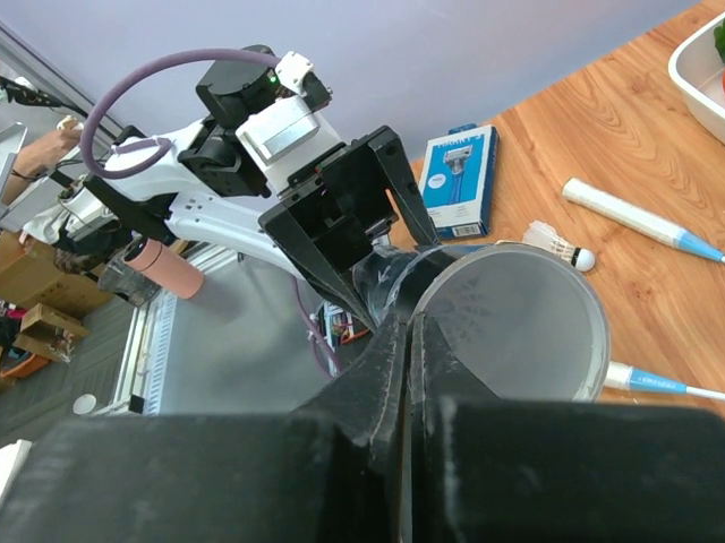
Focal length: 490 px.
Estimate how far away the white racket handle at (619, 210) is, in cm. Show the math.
Real span ≈ 15.5 cm
Endpoints: (564, 185), (679, 238)
Apparent span = √((679 − 564)² + (238 − 185)²) = 127 px
Depth = focal length × real span / apparent span = 490 × 15.5 / 127 = 59.8 cm
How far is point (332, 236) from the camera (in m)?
0.38
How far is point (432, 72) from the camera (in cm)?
79.4
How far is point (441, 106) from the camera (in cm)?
84.3
